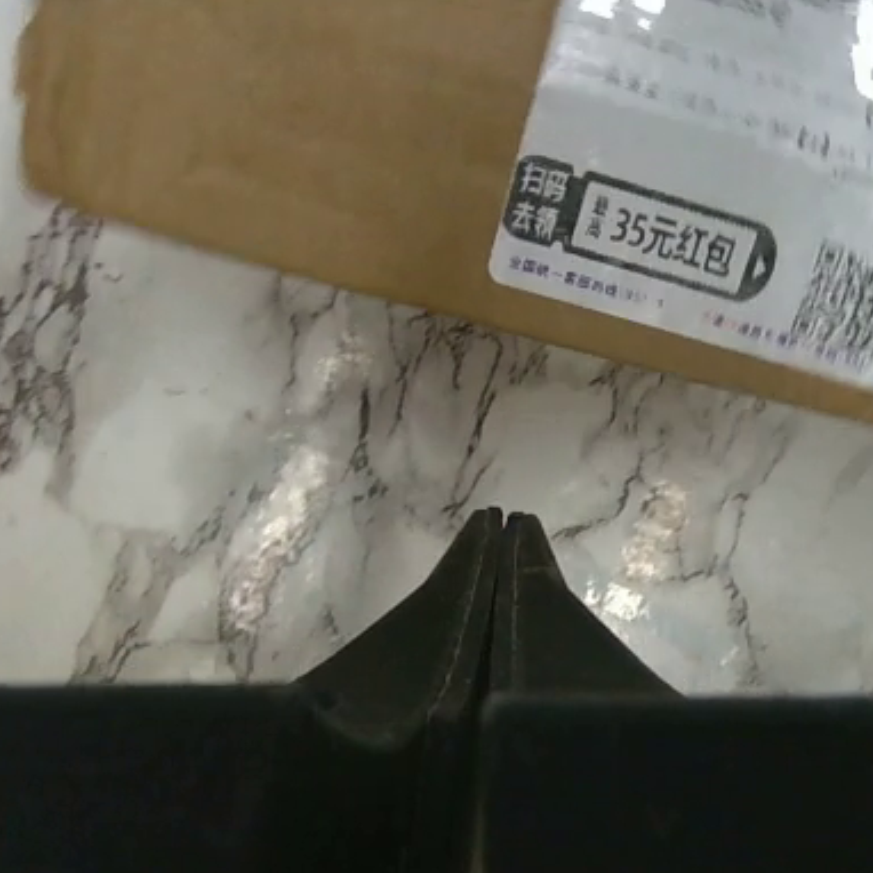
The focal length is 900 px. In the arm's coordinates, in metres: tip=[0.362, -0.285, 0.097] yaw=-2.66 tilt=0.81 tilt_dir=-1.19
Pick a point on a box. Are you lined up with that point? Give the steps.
Box: pixel (279, 55)
Spot straight below the gripper: (489, 474)
Offset right in the picture ≈ -0.034 m
Offset up in the picture ≈ 0.075 m
Picture right, in the arm's axes = (cos(yaw), sin(yaw)) = (cos(-2.66), sin(-2.66)) = (-0.886, -0.463)
Picture up, in the arm's axes = (-sin(yaw), cos(yaw)) = (0.463, -0.886)
Move = offset right * picture right + offset up * picture up = -0.034 * (-0.886, -0.463) + 0.075 * (0.463, -0.886) = (0.065, -0.051) m
Target = tip + move = (0.362, -0.285) + (0.065, -0.051) = (0.427, -0.336) m
Length of the move = sqrt(0.065^2 + (-0.051)^2) = 0.083 m
Lined up (within 0.02 m)? 0.083 >= 0.02, so no
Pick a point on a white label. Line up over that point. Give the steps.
White label: pixel (769, 122)
Spot straight below the gripper: (489, 474)
Offset right in the picture ≈ 0.042 m
Offset up in the picture ≈ 0.065 m
Picture right, in the arm's axes = (cos(yaw), sin(yaw)) = (cos(-2.66), sin(-2.66)) = (-0.886, -0.463)
Picture up, in the arm's axes = (-sin(yaw), cos(yaw)) = (0.463, -0.886)
Move = offset right * picture right + offset up * picture up = 0.042 * (-0.886, -0.463) + 0.065 * (0.463, -0.886) = (-0.007, -0.077) m
Target = tip + move = (0.362, -0.285) + (-0.007, -0.077) = (0.355, -0.362) m
Length of the move = sqrt((-0.007)^2 + (-0.077)^2) = 0.077 m
Lined up already (within 0.02 m)? 0.077 >= 0.02, so no
